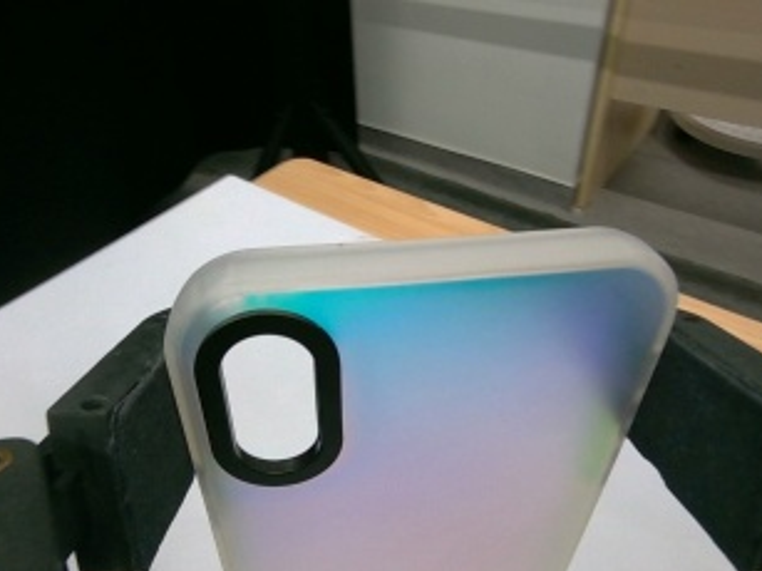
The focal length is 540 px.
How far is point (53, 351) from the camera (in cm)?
41.6
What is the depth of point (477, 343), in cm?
7.2
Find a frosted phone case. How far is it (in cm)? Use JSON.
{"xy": [482, 341], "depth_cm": 7.1}
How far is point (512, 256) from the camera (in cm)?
6.8
